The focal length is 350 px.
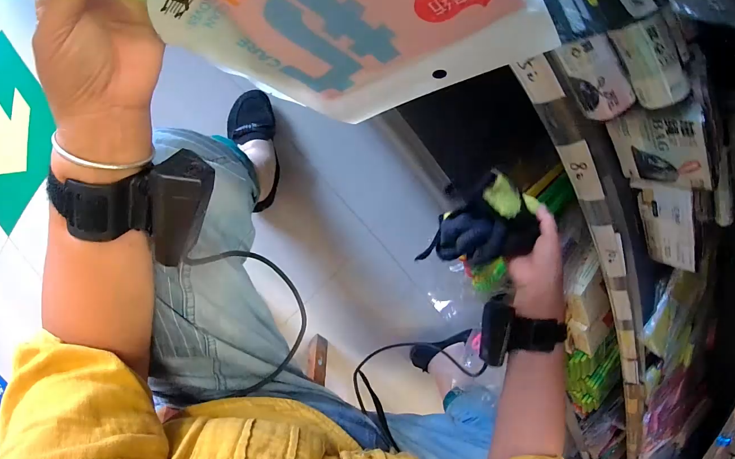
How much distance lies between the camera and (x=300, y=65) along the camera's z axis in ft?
0.582

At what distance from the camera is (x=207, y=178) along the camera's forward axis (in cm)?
16.9

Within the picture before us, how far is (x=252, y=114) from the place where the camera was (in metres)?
0.564

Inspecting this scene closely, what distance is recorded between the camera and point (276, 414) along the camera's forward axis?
0.266m

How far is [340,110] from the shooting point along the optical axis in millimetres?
236

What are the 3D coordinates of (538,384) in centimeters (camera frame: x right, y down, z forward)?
(18.8, 16.0, 31.0)

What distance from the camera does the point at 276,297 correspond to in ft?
2.166

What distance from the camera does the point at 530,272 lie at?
367 mm

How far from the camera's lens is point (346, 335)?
75.1 cm

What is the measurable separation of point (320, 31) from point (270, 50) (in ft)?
0.097

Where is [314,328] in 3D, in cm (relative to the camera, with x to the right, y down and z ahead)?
(-11.2, 21.3, 71.8)

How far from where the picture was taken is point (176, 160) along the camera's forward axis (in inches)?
6.43

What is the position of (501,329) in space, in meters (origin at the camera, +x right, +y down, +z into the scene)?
(0.149, 0.107, 0.349)
